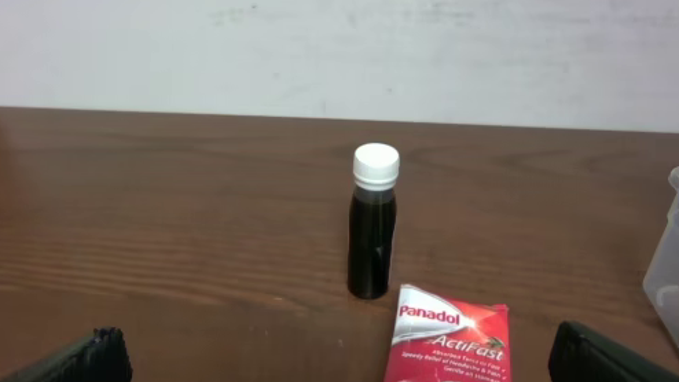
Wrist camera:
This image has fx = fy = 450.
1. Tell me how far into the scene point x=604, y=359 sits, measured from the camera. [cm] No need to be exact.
8 centimeters
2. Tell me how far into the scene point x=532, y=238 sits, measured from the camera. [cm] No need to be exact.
40 centimeters
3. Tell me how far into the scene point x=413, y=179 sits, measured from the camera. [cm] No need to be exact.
49 centimeters
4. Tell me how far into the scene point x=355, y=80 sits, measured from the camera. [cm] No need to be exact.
60 centimeters
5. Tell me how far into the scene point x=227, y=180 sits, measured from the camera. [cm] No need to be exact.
48 centimeters
